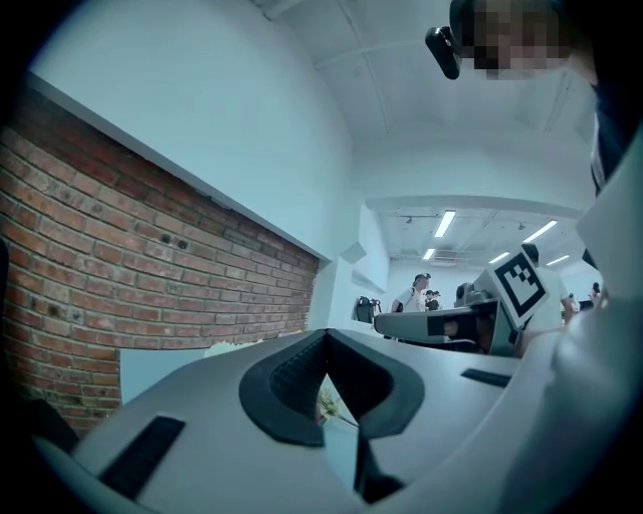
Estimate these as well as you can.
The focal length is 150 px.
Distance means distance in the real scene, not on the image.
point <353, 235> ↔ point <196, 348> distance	1.3 meters
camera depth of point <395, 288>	5.5 meters
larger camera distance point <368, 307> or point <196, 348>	Point <368, 307>
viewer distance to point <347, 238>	1.4 meters
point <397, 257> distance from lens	5.7 meters
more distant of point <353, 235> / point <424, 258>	Point <424, 258>
